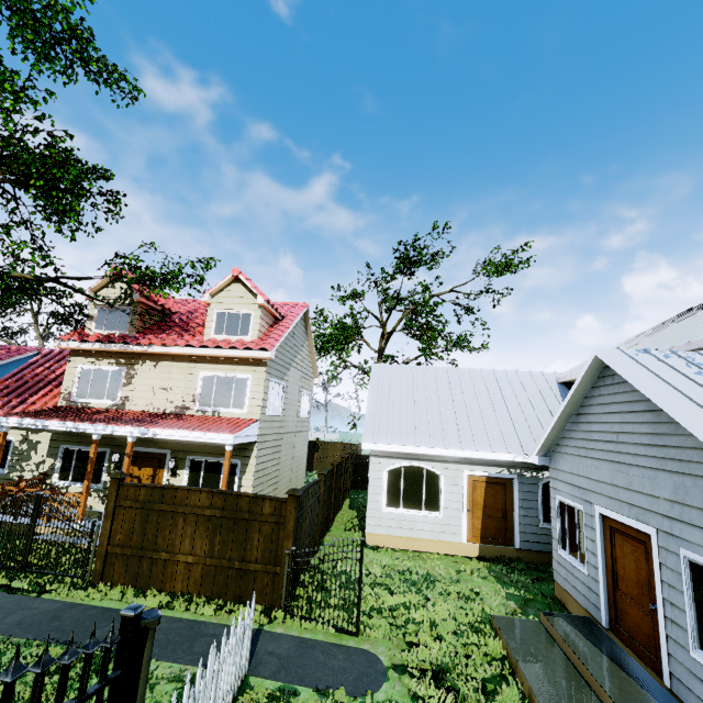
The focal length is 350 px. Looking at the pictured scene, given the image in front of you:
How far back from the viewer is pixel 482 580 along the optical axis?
31.8ft

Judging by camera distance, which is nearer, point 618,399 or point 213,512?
point 618,399

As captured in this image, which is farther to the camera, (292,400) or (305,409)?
(305,409)

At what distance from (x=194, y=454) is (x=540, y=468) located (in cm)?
1183

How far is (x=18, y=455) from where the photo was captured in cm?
1414

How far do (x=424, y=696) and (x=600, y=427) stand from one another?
5897 mm

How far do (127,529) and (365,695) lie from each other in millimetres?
6247

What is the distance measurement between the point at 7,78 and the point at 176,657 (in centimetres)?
1287

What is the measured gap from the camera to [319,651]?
6.52 m

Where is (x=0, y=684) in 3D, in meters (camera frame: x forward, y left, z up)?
(5.27, 5.26, -5.00)

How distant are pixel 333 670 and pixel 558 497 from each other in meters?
6.55

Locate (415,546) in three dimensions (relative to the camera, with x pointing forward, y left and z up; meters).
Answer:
(11.51, -2.10, -6.38)

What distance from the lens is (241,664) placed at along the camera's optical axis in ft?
18.0

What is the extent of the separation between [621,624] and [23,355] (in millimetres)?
26975

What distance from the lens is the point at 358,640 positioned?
697cm

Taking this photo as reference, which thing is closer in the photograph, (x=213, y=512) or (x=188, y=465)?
(x=213, y=512)

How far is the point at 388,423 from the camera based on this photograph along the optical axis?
12.6m

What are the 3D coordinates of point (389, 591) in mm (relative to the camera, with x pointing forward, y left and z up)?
(8625, -930, -5889)

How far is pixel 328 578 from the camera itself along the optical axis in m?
9.20

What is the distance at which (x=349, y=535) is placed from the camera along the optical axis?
1271cm

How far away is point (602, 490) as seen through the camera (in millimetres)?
7160

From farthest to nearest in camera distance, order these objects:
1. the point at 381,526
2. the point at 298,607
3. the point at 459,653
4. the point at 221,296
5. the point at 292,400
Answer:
the point at 292,400
the point at 221,296
the point at 381,526
the point at 298,607
the point at 459,653

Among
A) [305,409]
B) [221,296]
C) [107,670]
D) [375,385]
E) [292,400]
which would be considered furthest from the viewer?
[305,409]
